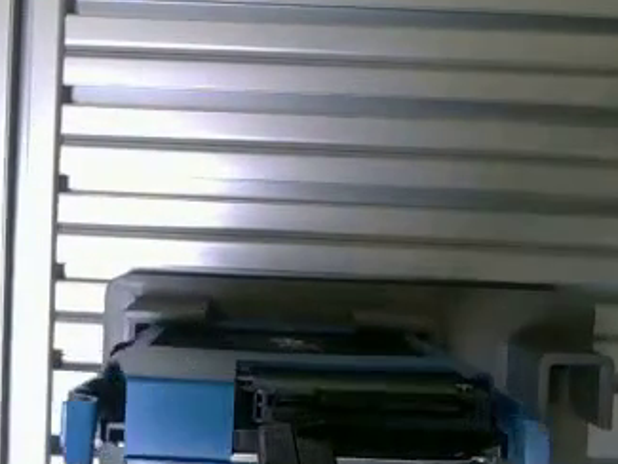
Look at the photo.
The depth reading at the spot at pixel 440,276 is 14 inches.
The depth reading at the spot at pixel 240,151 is 13 inches.
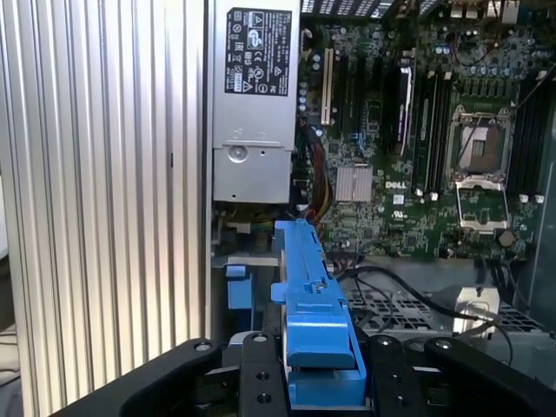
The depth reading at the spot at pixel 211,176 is 11 inches.
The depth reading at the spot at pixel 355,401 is 4 inches.
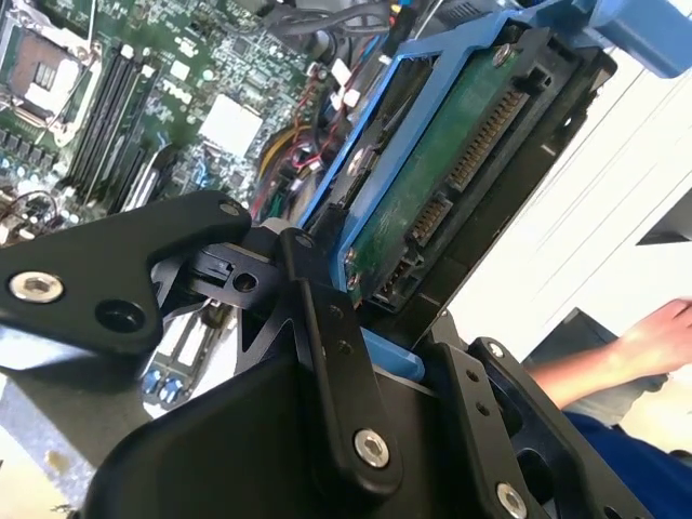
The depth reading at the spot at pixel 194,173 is 17 inches.
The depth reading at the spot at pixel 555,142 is 4 inches.
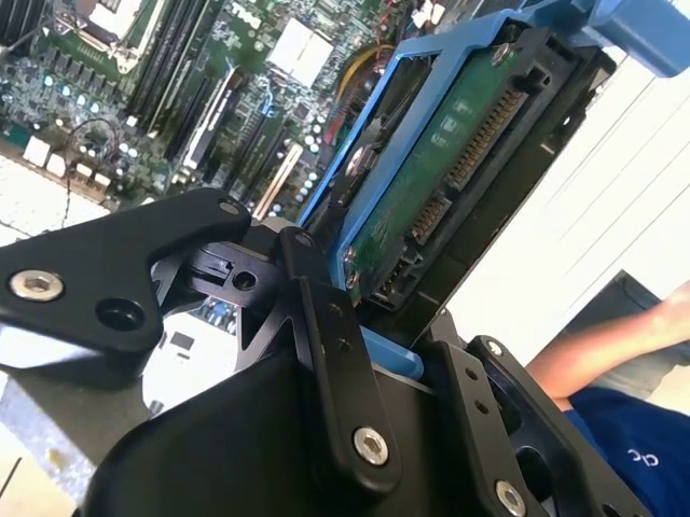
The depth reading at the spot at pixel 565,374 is 30 inches.
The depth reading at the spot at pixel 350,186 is 6 inches.
